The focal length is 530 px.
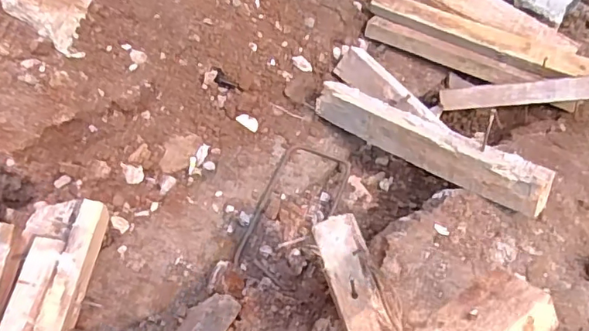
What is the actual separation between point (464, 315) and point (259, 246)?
0.44m

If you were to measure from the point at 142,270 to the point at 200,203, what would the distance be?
134 millimetres

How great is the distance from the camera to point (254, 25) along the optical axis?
94.1 centimetres

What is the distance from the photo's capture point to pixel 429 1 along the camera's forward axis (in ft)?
3.29

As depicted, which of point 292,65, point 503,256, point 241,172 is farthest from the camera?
point 292,65

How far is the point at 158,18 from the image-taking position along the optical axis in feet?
2.88

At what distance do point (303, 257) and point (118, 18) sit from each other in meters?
0.48

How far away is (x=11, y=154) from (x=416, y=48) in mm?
683

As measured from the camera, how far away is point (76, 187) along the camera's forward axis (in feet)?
2.61

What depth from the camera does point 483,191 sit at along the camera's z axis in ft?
2.33

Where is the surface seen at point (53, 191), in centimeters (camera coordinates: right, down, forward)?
(-36.2, 3.9, 79.0)

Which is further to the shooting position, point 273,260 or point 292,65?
point 292,65

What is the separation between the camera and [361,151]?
0.90m

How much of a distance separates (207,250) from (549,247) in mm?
474

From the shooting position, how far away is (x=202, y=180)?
2.790ft

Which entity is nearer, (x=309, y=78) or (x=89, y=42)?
(x=89, y=42)

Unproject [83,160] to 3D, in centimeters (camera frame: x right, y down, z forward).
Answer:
(-32.2, -0.7, 80.8)

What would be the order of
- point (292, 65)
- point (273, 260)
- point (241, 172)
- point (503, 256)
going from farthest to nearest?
point (292, 65) → point (241, 172) → point (273, 260) → point (503, 256)

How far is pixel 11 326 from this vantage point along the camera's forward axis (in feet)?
2.11

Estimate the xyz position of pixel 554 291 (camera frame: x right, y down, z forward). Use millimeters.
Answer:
(316, 154, 634)

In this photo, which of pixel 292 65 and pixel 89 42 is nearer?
pixel 89 42

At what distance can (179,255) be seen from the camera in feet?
2.56

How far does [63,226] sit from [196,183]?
206 millimetres
